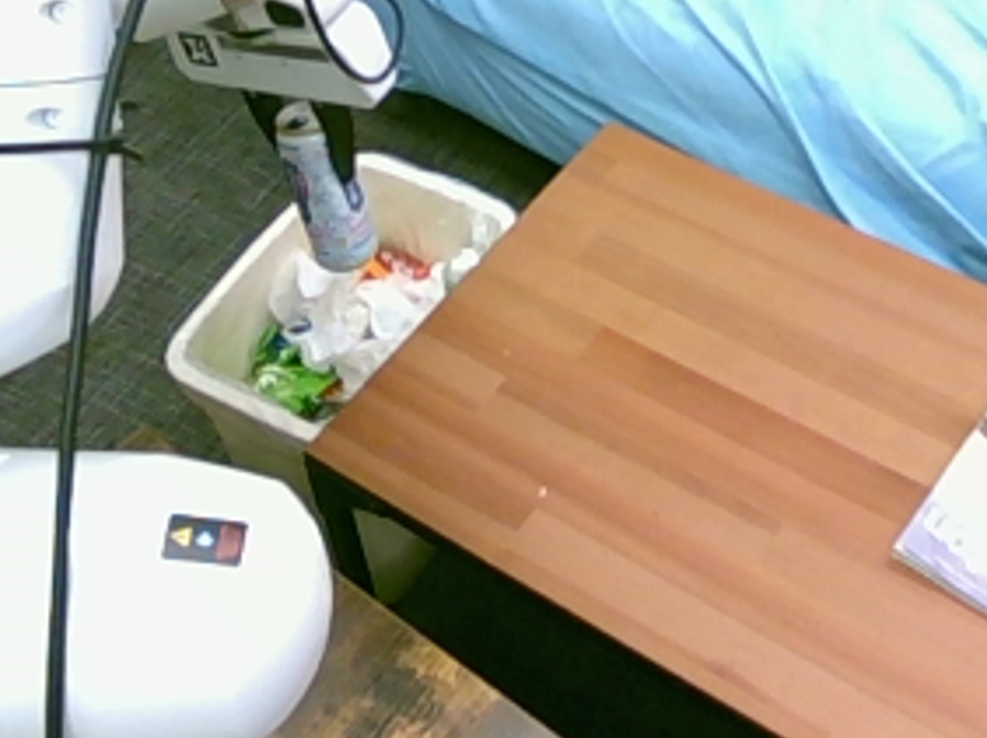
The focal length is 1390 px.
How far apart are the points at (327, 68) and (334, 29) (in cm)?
4.1
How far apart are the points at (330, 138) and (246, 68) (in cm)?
8.5
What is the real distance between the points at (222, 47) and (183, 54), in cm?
4.7
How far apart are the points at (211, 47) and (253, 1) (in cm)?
18.5
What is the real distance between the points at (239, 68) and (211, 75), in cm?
3.7
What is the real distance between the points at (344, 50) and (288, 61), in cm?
6.8
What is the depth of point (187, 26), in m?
0.916
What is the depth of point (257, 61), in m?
1.080
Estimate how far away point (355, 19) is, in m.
1.027
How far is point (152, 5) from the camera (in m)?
0.888
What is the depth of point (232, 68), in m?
1.100
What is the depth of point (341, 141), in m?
1.127
